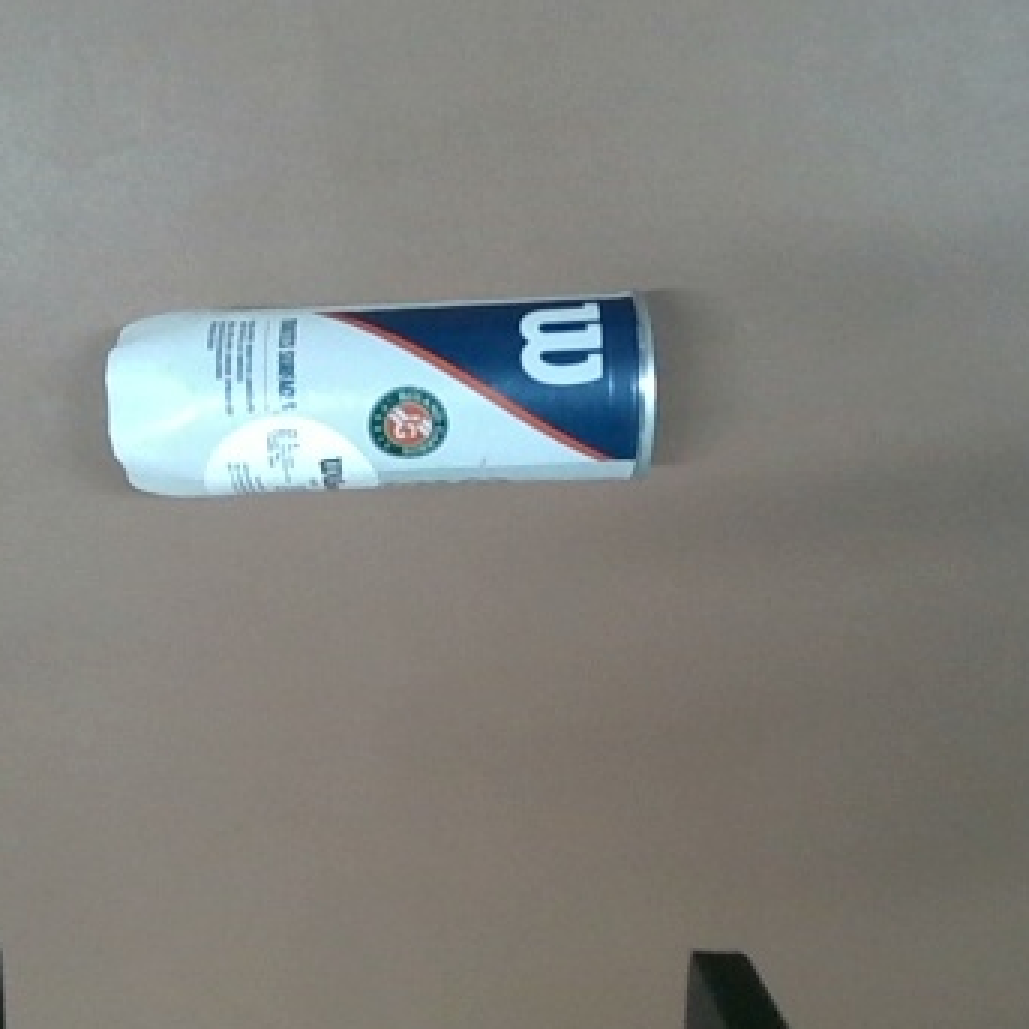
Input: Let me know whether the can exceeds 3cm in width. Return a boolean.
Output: True
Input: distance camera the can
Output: 44.5cm.
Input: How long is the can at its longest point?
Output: 20.9cm.
